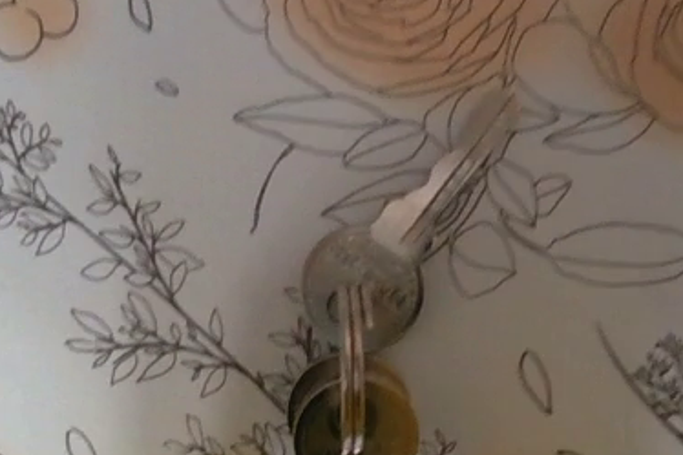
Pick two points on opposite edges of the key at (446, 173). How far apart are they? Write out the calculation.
Real span ~ 2.6 cm
Edges: (389, 250), (508, 91)
Span in pixels = sqrt((508 - 389)**2 + (250 - 91)**2) = 199 px
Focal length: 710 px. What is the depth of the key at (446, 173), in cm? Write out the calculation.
Distance = focal length * real span / span in pixels = 710 * 2.6 / 199 = 9.3 cm
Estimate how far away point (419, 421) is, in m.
0.096
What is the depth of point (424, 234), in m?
0.095
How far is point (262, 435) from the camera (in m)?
0.097
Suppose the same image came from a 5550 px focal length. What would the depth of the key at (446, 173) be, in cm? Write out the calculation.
Distance = focal length * real span / span in pixels = 5550 * 2.6 / 199 = 72.5 cm
